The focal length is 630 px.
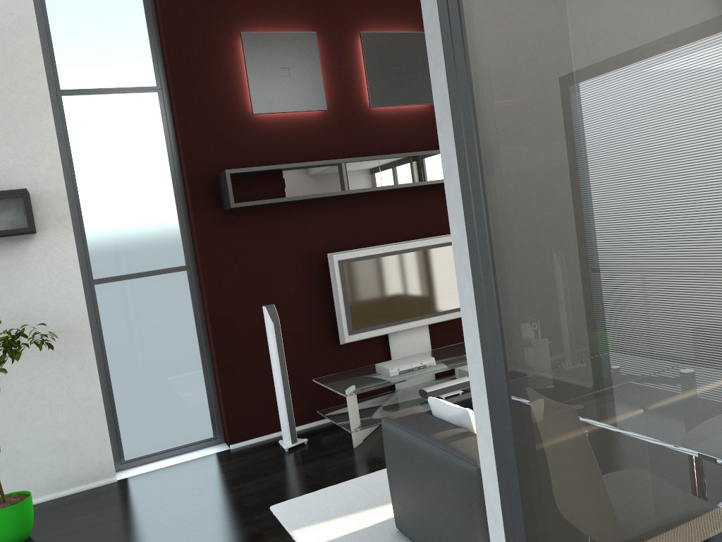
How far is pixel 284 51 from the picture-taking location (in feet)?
17.6

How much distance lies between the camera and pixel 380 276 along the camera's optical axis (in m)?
5.61

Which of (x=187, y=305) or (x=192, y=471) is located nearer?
(x=192, y=471)

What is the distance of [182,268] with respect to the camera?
5.29 metres

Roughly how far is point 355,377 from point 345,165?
1.81m

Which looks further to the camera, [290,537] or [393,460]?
[290,537]

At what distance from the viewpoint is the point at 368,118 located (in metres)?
5.76

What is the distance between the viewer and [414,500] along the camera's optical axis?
3.12 m

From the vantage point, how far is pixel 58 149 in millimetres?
4690

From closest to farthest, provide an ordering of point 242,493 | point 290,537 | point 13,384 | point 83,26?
1. point 290,537
2. point 242,493
3. point 13,384
4. point 83,26

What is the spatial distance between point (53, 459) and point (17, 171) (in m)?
2.16

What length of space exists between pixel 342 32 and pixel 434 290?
8.16 feet

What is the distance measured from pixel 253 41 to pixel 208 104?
659 mm

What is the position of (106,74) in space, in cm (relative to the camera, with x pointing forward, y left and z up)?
(502, 204, 158)

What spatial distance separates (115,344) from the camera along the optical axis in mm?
5076

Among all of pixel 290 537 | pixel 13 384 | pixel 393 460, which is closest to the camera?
pixel 393 460

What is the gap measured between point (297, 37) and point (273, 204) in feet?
4.83

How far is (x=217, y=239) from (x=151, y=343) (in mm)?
1021

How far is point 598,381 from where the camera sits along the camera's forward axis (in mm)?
871

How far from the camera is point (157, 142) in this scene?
5192 mm

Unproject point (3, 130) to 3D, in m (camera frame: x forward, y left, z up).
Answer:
(4.54, 2.60, 1.02)

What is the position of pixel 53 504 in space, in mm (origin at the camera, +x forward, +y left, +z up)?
(4582, 2250, -1708)

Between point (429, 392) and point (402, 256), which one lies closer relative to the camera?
point (429, 392)
